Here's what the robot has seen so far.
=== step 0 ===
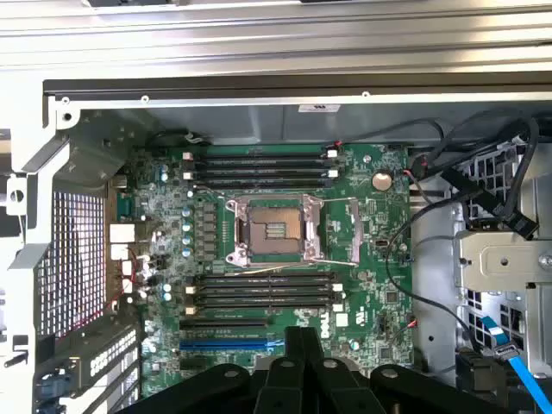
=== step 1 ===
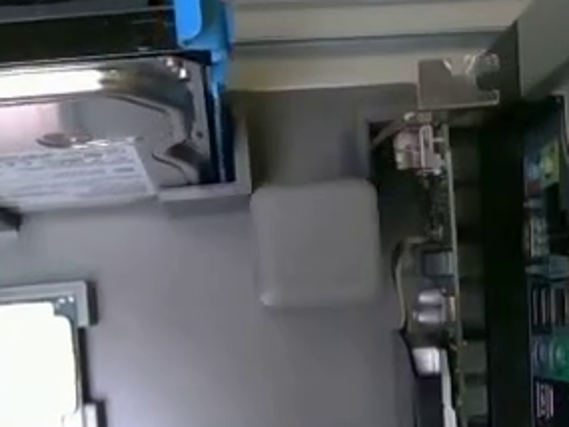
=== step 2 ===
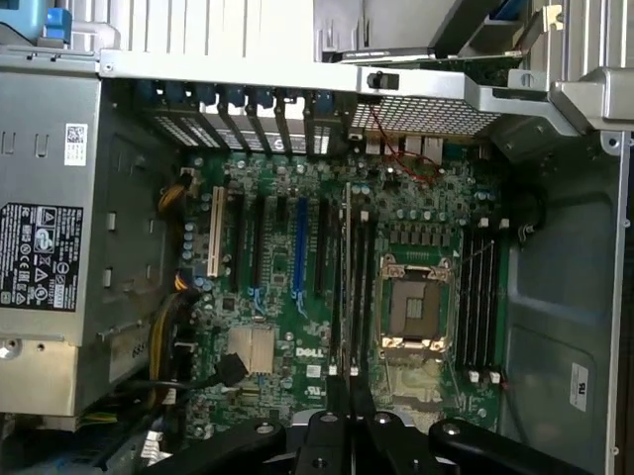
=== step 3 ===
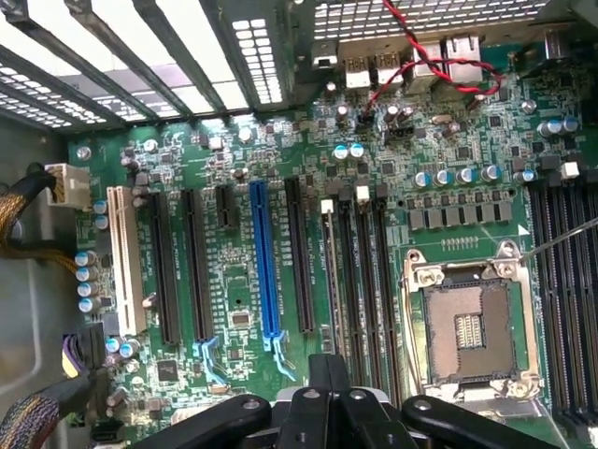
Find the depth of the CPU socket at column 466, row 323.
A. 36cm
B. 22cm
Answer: B.
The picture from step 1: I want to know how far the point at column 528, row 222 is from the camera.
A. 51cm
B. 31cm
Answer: B.
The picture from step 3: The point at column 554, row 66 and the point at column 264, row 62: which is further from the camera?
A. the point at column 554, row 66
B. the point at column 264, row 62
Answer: A.
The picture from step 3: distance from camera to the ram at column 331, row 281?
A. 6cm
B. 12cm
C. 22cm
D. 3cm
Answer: C.
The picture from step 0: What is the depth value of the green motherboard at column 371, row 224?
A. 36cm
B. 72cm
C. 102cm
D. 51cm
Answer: A.
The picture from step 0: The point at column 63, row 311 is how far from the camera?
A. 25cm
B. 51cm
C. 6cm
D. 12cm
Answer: A.
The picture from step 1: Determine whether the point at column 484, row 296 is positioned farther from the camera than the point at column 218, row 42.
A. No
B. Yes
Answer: B.
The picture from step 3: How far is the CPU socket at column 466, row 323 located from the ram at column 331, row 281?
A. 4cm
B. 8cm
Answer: B.
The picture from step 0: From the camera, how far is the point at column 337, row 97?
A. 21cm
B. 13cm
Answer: A.
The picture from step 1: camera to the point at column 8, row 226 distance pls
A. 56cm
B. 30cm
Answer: B.
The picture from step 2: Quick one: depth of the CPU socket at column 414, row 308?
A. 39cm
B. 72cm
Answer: A.
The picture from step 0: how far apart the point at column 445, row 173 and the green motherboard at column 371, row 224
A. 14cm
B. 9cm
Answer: B.
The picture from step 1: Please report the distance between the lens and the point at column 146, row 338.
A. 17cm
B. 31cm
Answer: B.
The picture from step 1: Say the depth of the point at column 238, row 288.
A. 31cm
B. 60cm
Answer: A.
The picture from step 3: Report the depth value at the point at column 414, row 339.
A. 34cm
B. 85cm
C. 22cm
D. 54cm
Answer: C.
